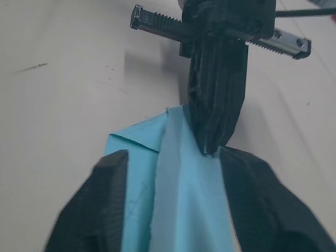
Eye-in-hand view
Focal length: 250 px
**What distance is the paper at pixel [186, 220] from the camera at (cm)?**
12.6 cm.

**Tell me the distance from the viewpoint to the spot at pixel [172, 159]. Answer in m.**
0.143 m.

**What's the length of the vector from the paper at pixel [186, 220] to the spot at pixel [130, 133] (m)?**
0.057 m.

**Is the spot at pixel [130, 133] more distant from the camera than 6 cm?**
Yes.

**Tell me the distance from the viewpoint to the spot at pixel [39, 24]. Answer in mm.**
175 mm.

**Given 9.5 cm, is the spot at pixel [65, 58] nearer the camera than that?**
No.

